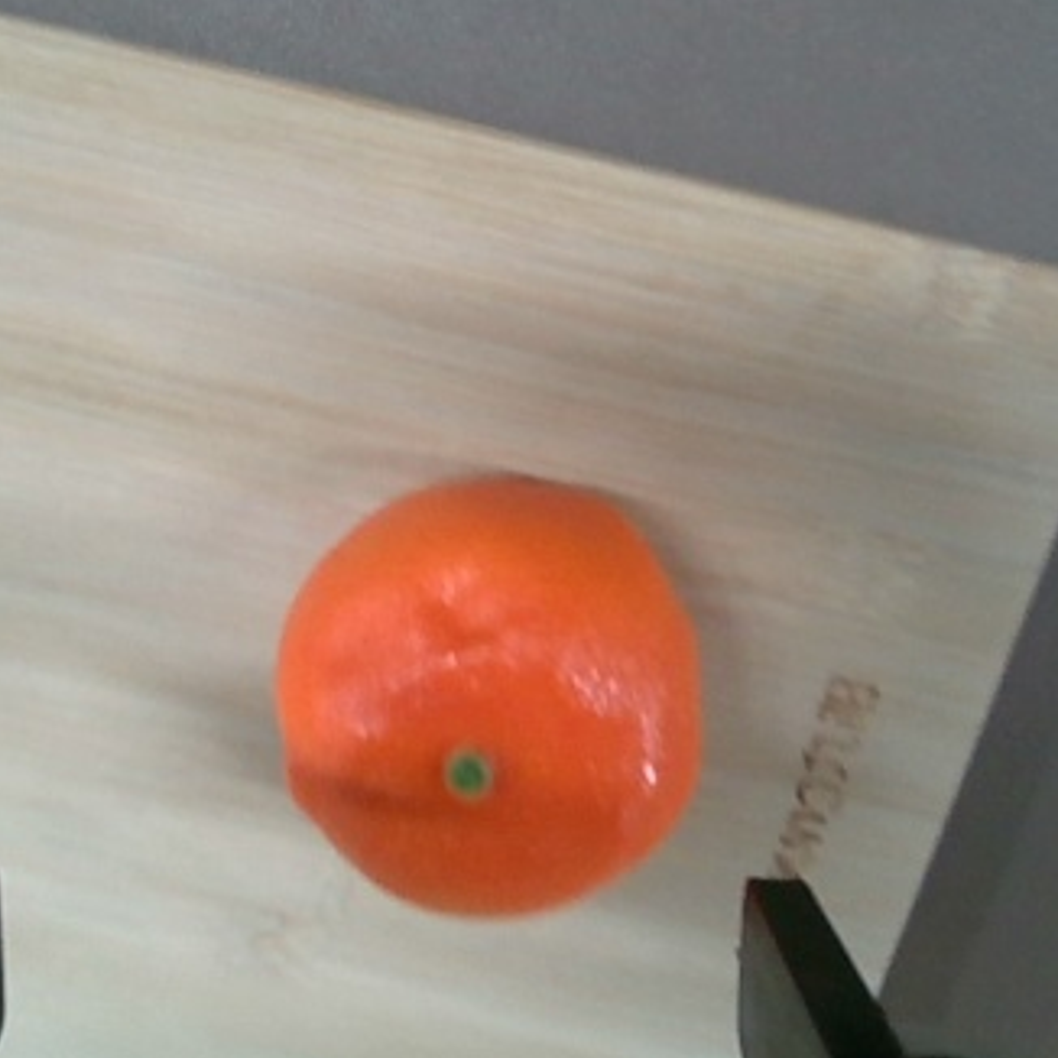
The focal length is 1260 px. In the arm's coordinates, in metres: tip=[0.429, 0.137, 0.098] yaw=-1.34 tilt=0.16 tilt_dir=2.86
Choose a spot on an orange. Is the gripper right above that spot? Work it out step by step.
Orange: at (488, 666)
Spot straight below the gripper: (405, 807)
Offset right in the picture ≈ 0.014 m
Offset up in the picture ≈ 0.024 m
Picture right, in the arm's axes = (cos(yaw), sin(yaw)) = (cos(-1.34), sin(-1.34)) = (0.229, -0.973)
Picture up, in the arm's axes = (-sin(yaw), cos(yaw)) = (0.973, 0.229)
Move = offset right × picture right + offset up × picture up = 0.014 × (0.229, -0.973) + 0.024 × (0.973, 0.229) = (0.027, -0.008) m
Goal = tip + move = (0.429, 0.137) + (0.027, -0.008) = (0.456, 0.129) m
Length of the move = √(0.027² + (-0.008)²) = 0.028 m
Lined up (within 0.02 m)? 0.028 ≥ 0.02, so no
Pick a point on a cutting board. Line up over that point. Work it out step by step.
Cutting board: at (98, 319)
Spot straight below the gripper: (405, 807)
Offset right in the picture ≈ -0.062 m
Offset up in the picture ≈ 0.073 m
Picture right, in the arm's axes = (cos(yaw), sin(yaw)) = (cos(-1.34), sin(-1.34)) = (0.229, -0.973)
Picture up, in the arm's axes = (-sin(yaw), cos(yaw)) = (0.973, 0.229)
Move = offset right × picture right + offset up × picture up = -0.062 × (0.229, -0.973) + 0.073 × (0.973, 0.229) = (0.057, 0.077) m
Goal = tip + move = (0.429, 0.137) + (0.057, 0.077) = (0.486, 0.214) m
Length of the move = √(0.057² + 0.077²) = 0.096 m
Already lined up (within 0.02 m)? 0.096 ≥ 0.02, so no
